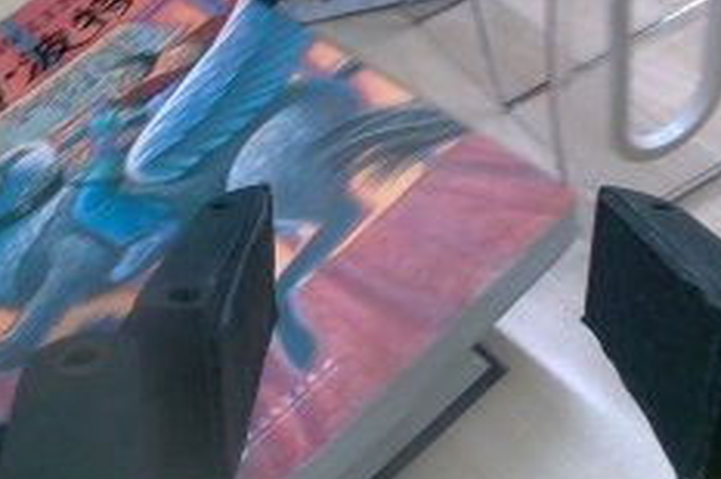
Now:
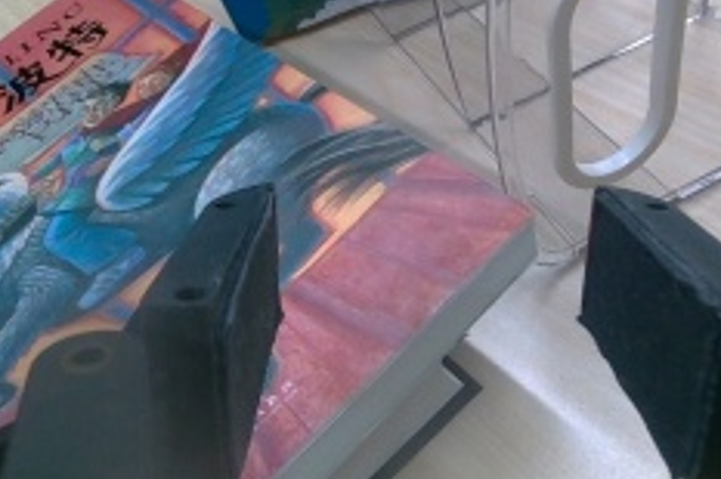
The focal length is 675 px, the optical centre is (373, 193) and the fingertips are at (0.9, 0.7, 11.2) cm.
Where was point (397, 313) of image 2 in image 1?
[440, 294]
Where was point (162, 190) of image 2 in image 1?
[194, 162]
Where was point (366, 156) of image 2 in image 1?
[406, 134]
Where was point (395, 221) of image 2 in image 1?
[435, 202]
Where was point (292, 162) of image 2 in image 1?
[328, 138]
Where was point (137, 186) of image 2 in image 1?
[168, 159]
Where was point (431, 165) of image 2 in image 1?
[472, 146]
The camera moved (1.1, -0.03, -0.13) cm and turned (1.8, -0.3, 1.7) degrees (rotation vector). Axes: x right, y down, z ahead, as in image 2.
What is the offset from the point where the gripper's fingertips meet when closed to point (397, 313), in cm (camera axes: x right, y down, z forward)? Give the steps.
Same point in image 1: (440, 294)
Lens distortion: small
With the camera's turn undone = (440, 294) rotated by (-1.8, 0.3, -1.7) degrees = (447, 314)
Parallax in x = 447 - 397 = 50 px
Pixels from centre = 447 - 373 = 74 px
Depth = (focal length · move right - pixels from centre · move ahead) / parallax = (675 · 1.1 - 74 · (-0.13)) / 50 = (742.5 - (-9.62)) / 50 = 752.12 / 50 = 15.0 cm
Right of the camera = (x - centre x) · depth / focal length = (397 - 373) · 15.0 / 675 = 0.5 cm
Down from the camera = (y - centre y) · depth / focal length = (313 - 193) · 15.0 / 675 = 2.7 cm
From the fingertips = (right, down, depth) - fingertips = (0.5, 2.7, 15.0) - (0.9, 0.7, 11.2) = (-0.4, 2.0, 3.8) cm
If I closed now, would that point be between the fingertips? no
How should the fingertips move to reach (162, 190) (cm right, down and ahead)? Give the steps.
Same point in image 1: (194, 162)
Lens distortion: small
With the camera's turn undone = (194, 162) rotated by (-1.8, 0.3, -1.7) degrees = (197, 189)
Parallax in x = 197 - 162 = 35 px
Pixels from centre = 197 - 373 = -176 px
Depth = (focal length · move right - pixels from centre · move ahead) / parallax = (675 · 1.1 - (-176) · (-0.13)) / 35 = (742.5 - 22.88) / 35 = 719.62 / 35 = 20.6 cm
Right of the camera = (x - centre x) · depth / focal length = (162 - 373) · 20.6 / 675 = -6.4 cm
Down from the camera = (y - centre y) · depth / focal length = (190 - 193) · 20.6 / 675 = -0.1 cm
From the fingertips = (right, down, depth) - fingertips = (-6.4, -0.1, 20.6) - (0.9, 0.7, 11.2) = (-7.3, -0.8, 9.4) cm
If I closed now, would that point be between the fingertips? no
